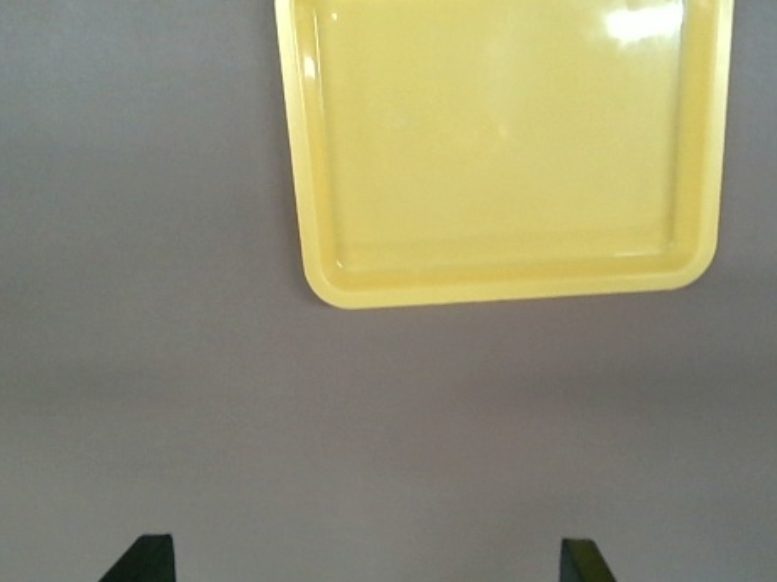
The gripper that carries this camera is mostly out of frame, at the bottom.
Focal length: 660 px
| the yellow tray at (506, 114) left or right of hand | Right. |
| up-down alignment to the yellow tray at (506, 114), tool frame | Up by 17.7 cm. |
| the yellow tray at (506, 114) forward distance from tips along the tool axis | 37.7 cm. |
